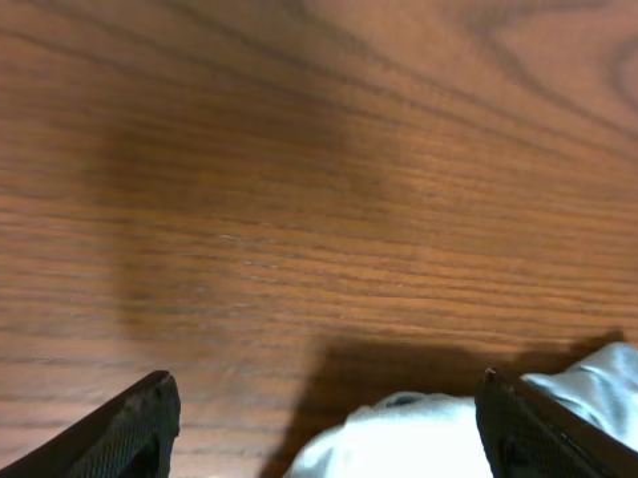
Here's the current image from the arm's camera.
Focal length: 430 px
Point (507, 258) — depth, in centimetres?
About 21.4cm from the camera.

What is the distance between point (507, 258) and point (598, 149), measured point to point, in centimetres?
About 8.9cm, straight-line.

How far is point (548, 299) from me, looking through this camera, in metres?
Roughly 0.221m.

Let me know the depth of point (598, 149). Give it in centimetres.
23.6cm, roughly.

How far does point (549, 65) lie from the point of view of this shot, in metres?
Roughly 0.226m from the viewpoint.

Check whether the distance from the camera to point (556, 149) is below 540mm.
yes

